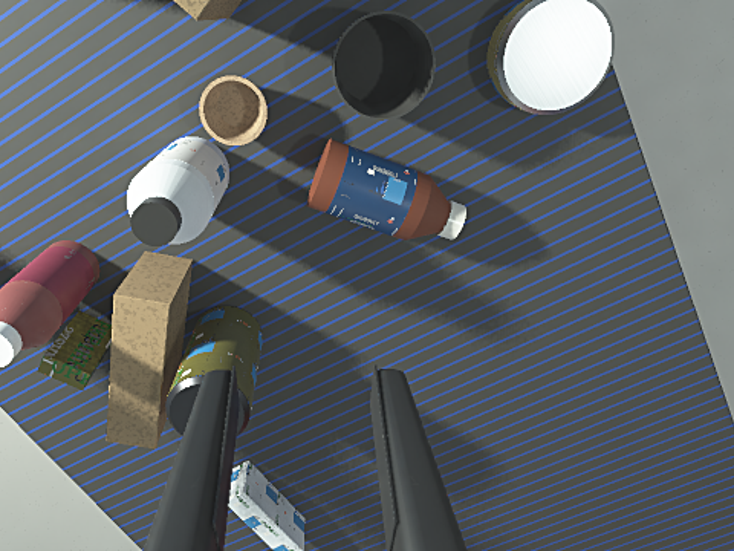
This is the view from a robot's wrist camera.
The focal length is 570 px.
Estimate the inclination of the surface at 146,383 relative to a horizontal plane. 0 degrees.
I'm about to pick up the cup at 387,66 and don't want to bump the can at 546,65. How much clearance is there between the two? 0.052 metres.
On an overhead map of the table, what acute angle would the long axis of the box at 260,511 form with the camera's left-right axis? 57 degrees.
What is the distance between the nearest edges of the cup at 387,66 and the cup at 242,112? 0.054 metres.
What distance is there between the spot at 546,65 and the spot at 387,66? 0.116 metres.
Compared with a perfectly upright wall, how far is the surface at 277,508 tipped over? 0 degrees.
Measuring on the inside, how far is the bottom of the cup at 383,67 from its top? 0.055 metres.
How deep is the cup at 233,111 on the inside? 0.029 metres.
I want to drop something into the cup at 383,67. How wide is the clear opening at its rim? 0.067 metres.
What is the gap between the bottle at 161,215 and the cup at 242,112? 0.013 metres.
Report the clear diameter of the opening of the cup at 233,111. 0.045 metres.
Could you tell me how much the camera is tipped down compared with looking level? 65 degrees.
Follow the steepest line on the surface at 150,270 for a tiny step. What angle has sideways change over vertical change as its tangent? 0 degrees.
